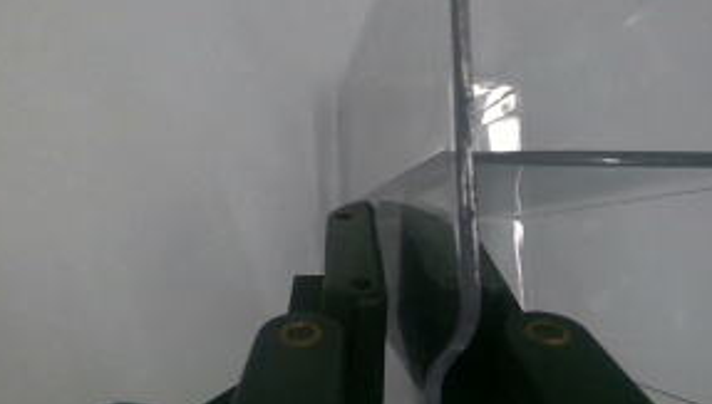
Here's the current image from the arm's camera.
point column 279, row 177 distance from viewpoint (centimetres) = 16.4
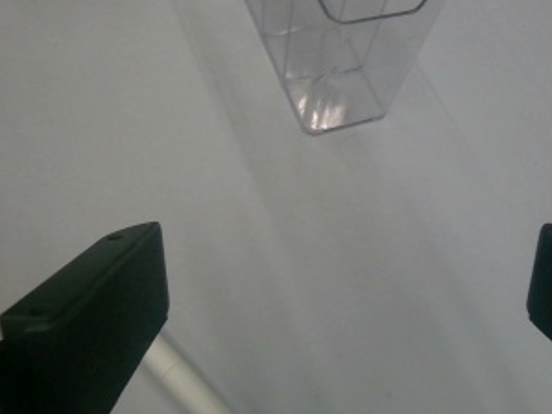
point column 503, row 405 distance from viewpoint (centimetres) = 19.8
